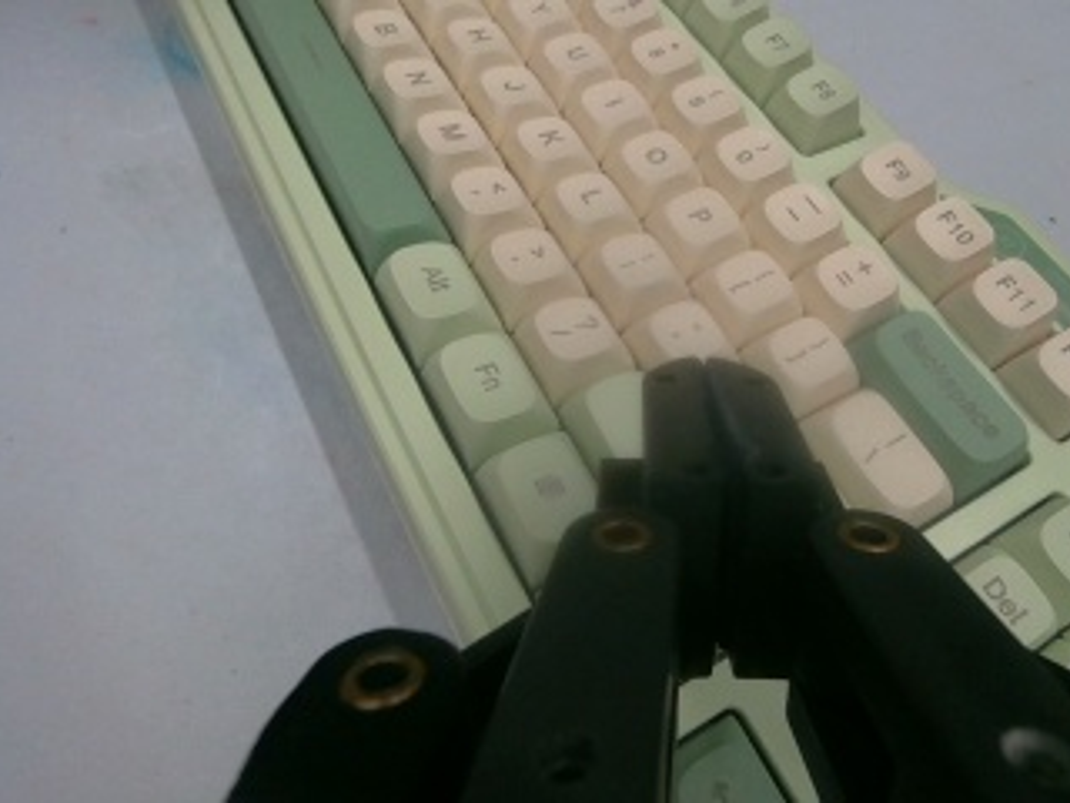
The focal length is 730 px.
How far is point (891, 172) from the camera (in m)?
0.161
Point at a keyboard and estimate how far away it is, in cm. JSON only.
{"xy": [590, 189], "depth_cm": 15.3}
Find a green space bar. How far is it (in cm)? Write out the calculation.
Location: (366, 175)
Edges: (301, 140), (373, 104)
Size in pixels = sqrt((373 - 301)^2 + (140 - 104)^2) = 80 px
True size: about 1.7 cm
Depth = focal length * true size / size in pixels = 730 * 1.7 / 80 = 15.5 cm
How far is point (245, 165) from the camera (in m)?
0.162
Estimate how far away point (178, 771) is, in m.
0.114
